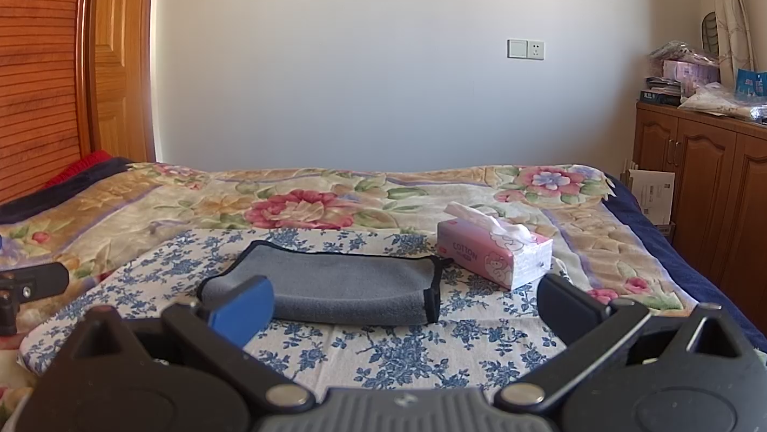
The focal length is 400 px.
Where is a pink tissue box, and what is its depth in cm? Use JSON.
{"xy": [502, 259], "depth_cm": 51.6}
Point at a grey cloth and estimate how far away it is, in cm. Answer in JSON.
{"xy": [334, 288], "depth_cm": 50.2}
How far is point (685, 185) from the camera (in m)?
1.311
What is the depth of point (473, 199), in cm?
95.5
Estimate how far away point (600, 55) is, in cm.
169.7
